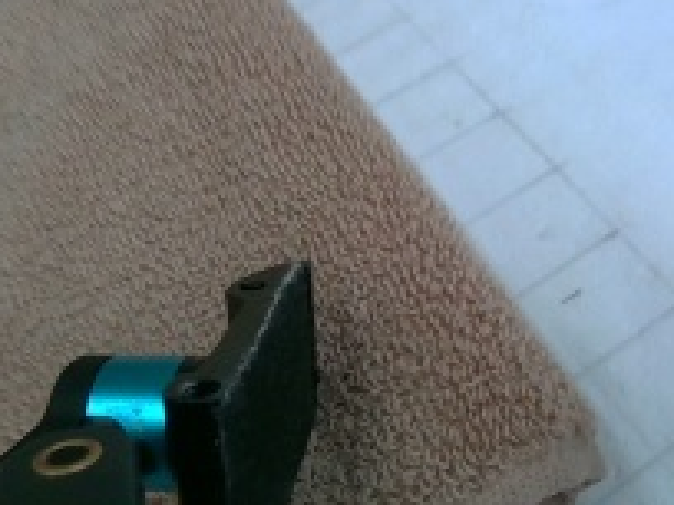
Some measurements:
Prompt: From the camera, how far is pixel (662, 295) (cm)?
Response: 13.3 cm

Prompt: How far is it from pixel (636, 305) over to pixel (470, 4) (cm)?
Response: 9.1 cm

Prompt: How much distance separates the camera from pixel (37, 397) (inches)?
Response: 5.2 in

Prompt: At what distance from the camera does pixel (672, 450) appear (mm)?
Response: 118 mm

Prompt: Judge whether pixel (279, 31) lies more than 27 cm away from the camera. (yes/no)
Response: No

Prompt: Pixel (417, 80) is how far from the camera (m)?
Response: 0.172 m

